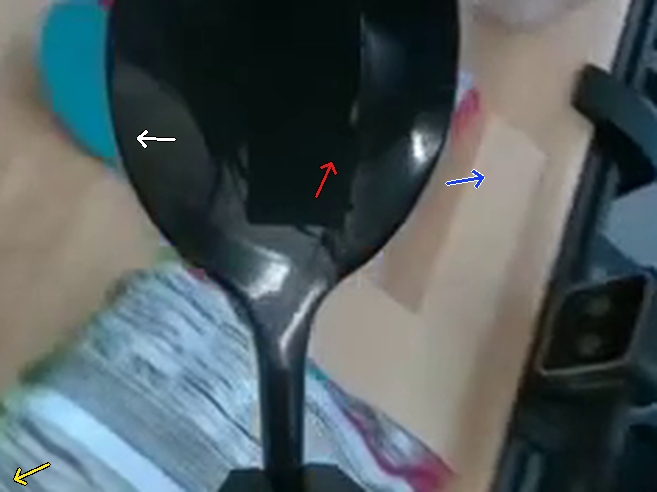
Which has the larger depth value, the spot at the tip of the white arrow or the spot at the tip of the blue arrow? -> the spot at the tip of the blue arrow
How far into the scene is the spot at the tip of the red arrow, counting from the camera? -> 10.5 cm
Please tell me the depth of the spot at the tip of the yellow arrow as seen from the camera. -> 22.6 cm
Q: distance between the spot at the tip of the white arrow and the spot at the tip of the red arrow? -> 2.2 cm
